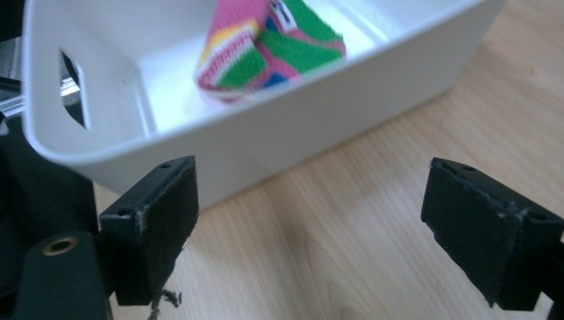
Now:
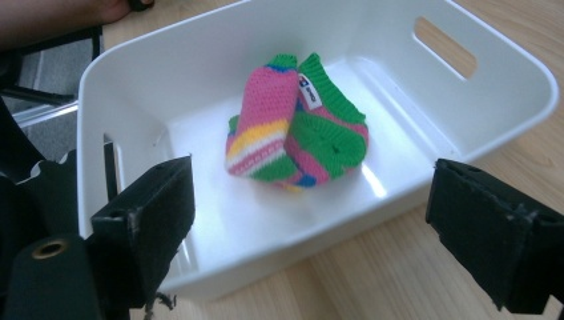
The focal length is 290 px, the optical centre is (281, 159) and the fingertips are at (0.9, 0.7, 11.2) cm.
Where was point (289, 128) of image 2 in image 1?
[260, 32]
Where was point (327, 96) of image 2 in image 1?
[302, 18]
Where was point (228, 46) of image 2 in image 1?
out of view
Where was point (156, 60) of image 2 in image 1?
out of view
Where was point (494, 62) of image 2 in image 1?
out of view
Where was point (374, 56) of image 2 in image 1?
out of view
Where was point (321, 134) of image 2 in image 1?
[296, 49]
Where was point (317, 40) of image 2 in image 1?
out of view
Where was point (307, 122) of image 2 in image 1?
[282, 40]
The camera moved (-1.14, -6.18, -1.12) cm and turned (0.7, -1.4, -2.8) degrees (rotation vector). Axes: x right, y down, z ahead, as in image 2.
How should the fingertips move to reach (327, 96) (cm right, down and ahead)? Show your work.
Match in image 1: (302, 18)
Lens distortion: small
Without the rotation = (302, 18) rotated by (-0.7, 1.4, 2.8) degrees = (316, 23)
Parallax in y = 23 - 96 = -73 px
Pixels from centre = 23 - 159 = -136 px
Depth = (focal length * move down - pixels from centre * move ahead) / parallax = (290 * (-6.18) - (-136) * (-1.12)) / (-73) = (-1792.2 - 152.32) / (-73) = -1944.52 / (-73) = 26.6 cm
Right of the camera = (x - centre x) * depth / focal length = (327 - 281) * 26.6 / 290 = 4.2 cm
Down from the camera = (y - centre y) * depth / focal length = (96 - 159) * 26.6 / 290 = -5.8 cm
From the fingertips = (right, down, depth) - fingertips = (4.2, -5.8, 26.6) - (0.9, 0.7, 11.2) = (3.3, -6.5, 15.4) cm
Between the fingers? no
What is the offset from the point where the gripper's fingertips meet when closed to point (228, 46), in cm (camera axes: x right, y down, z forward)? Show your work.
Match in image 1: out of view, so can't triangulate
Estimated depth: about 26.3 cm
Right of the camera = (x - centre x) * depth / focal length = (228 - 281) * 26.3 / 290 = -4.8 cm
Down from the camera = (y - centre y) * depth / focal length = (46 - 159) * 26.3 / 290 = -10.2 cm
From the fingertips = (right, down, depth) - fingertips = (-4.8, -10.2, 26.3) - (0.9, 0.7, 11.2) = (-5.7, -10.9, 15.1) cm
Between the fingers? no
